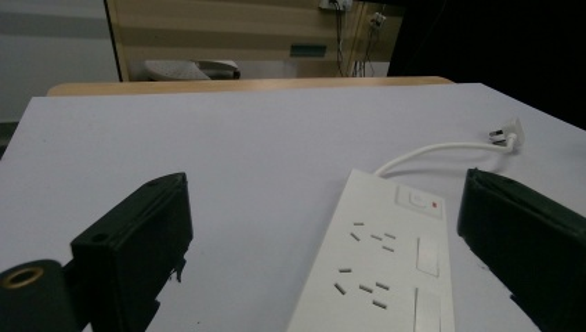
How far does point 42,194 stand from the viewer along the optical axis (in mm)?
228

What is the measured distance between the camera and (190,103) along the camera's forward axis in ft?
1.277

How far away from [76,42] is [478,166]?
1.353 metres

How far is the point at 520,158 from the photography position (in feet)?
1.306

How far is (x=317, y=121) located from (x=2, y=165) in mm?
318

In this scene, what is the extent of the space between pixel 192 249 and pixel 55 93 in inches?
13.69

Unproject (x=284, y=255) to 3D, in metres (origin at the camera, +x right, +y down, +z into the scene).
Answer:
(-0.007, 0.064, 0.215)

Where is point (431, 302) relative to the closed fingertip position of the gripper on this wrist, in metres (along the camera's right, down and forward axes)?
(0.071, 0.072, 0.060)

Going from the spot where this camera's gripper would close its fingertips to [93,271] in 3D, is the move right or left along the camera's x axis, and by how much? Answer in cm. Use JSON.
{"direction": "left", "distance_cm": 4.9}

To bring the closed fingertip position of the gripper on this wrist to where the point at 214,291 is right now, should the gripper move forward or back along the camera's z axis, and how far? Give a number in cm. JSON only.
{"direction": "forward", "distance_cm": 7.1}

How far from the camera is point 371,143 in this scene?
371 millimetres

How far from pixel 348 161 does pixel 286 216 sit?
0.380ft

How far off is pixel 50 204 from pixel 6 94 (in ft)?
4.228

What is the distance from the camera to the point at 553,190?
0.344 m

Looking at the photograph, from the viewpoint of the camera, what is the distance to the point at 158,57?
51.19 inches

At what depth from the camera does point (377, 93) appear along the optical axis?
52.3 centimetres

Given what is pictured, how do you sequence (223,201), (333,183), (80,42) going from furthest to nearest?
(80,42) > (333,183) > (223,201)

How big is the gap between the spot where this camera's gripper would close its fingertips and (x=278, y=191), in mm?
161

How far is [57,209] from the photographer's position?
21.8 centimetres

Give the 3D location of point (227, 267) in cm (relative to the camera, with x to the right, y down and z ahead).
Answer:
(-4.4, 6.8, 20.0)

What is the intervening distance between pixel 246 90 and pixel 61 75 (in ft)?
3.617

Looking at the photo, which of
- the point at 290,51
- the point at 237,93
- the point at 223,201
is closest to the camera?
the point at 223,201

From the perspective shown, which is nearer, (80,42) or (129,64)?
(80,42)

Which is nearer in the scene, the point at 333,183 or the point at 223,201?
the point at 223,201

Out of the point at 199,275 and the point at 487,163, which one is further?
the point at 487,163

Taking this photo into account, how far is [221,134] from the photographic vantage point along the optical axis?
1.104 ft

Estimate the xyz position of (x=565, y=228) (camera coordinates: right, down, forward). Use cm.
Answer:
(5.7, 1.3, 6.3)
